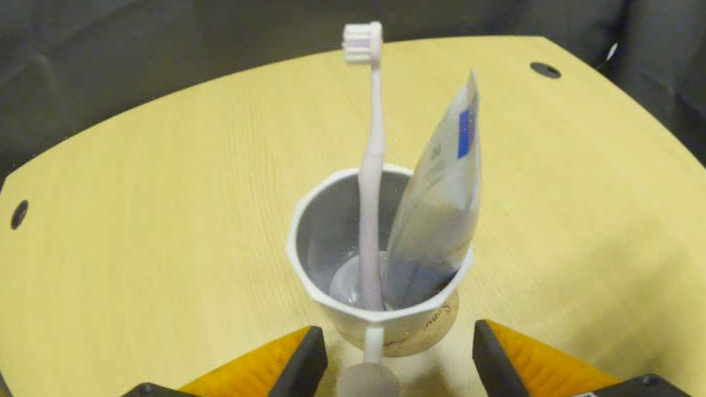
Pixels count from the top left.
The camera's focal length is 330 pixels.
How far from the camera would you say the light wood worktop at column 148, row 231 is?
(A) 0.720 metres
(B) 0.456 metres
(C) 1.139 metres
(D) 0.288 metres
D
How far from the camera would you say the surface at column 139, row 229 is?
(A) 0.056 metres
(B) 0.097 metres
(C) 0.168 metres
(D) 0.290 metres
D
How far from the camera would you say the surface at column 286, row 255 is?
(A) 0.261 metres
(B) 0.438 metres
A
